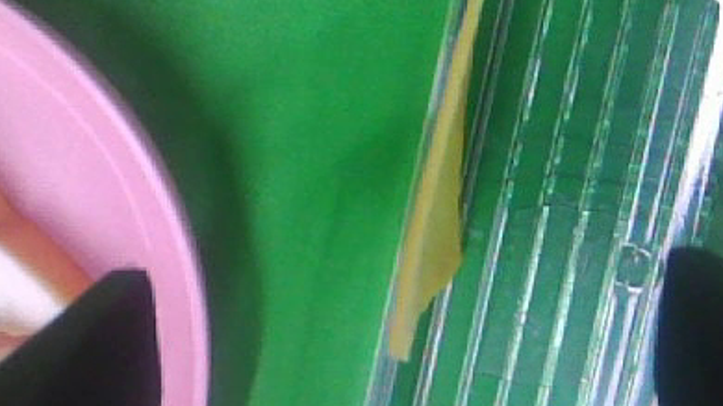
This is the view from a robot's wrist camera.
The along-axis distance from the fingertips to the plate at pixel <65, 147> works out to 12.2 cm.
With respect to the fingers, the plate at pixel <65, 147> is located on the left.
